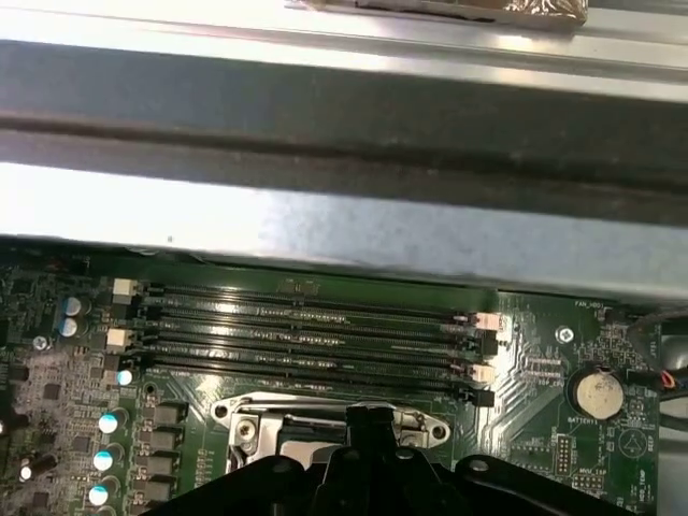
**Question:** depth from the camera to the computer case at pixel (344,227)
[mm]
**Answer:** 40 mm

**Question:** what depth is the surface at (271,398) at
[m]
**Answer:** 0.182 m

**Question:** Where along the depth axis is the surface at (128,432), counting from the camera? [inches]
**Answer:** 7.1 in

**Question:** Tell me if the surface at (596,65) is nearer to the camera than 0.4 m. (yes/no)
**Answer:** Yes

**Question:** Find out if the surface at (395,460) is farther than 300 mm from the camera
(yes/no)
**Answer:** No

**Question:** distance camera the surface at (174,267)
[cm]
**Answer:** 18.8 cm

